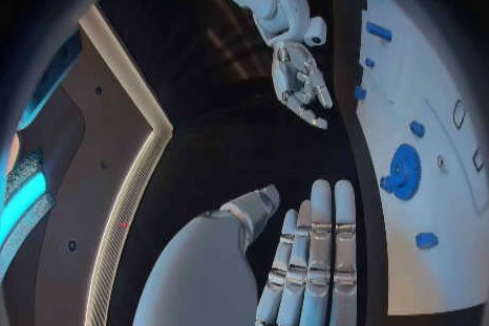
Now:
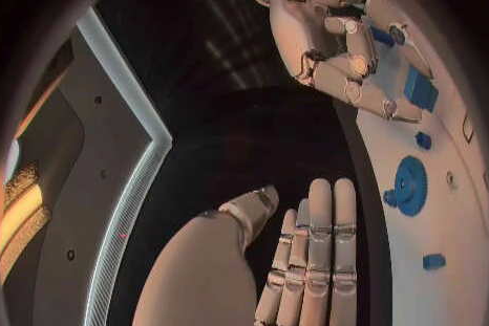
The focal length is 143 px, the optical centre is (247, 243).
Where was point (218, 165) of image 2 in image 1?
[219, 154]
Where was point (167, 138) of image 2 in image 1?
[167, 128]
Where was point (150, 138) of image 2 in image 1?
[151, 128]
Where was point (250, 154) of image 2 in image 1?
[251, 144]
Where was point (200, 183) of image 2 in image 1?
[201, 173]
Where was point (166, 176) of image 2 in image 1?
[166, 166]
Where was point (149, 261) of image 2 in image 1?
[150, 250]
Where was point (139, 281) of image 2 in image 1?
[140, 270]
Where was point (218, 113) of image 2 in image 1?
[219, 103]
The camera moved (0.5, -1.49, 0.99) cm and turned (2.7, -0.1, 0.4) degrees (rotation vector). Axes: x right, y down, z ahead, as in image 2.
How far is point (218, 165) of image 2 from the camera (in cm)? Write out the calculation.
Same point in image 1: (219, 154)
Lens distortion: too large to triangulate
Estimated depth ~ 94.9 cm
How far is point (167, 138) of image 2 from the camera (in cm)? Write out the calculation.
Same point in image 1: (167, 128)
Lens distortion: too large to triangulate
Estimated depth ~ 130.1 cm
